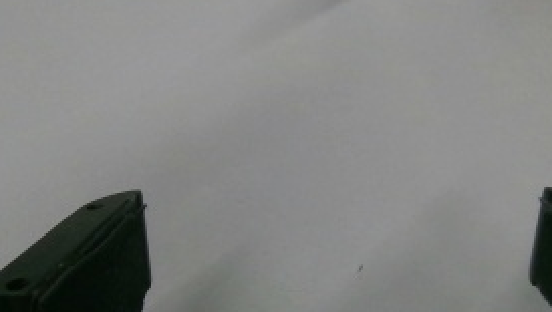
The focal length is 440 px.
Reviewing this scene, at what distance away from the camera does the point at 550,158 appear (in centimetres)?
13.5

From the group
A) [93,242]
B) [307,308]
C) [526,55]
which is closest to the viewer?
[93,242]

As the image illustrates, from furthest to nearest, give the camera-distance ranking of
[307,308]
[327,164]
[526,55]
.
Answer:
1. [526,55]
2. [327,164]
3. [307,308]

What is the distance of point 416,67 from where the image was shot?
0.16 metres

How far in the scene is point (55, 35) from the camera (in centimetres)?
18.6

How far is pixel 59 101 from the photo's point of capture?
164mm

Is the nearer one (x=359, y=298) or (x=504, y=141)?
(x=359, y=298)

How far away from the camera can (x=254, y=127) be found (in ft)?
0.49

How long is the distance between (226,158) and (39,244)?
0.256ft

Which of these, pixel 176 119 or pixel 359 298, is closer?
pixel 359 298

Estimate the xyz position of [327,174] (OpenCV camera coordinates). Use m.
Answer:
(0.016, 0.006, 0.137)

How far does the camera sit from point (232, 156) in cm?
14.4

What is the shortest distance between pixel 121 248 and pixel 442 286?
0.08 m

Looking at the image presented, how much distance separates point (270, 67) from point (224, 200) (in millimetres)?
59

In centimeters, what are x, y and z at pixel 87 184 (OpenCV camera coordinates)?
(-6.0, 0.9, 14.1)

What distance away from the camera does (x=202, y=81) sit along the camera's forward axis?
0.17m

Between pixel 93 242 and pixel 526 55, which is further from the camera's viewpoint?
pixel 526 55

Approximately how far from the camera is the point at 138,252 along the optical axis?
82mm

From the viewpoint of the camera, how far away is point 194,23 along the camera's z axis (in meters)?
0.18

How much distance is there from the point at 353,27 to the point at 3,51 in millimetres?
141

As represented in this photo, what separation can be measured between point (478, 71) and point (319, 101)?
0.06 m

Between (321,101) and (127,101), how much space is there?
0.07 m

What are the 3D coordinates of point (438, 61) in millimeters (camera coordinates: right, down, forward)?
(61, -35, 163)
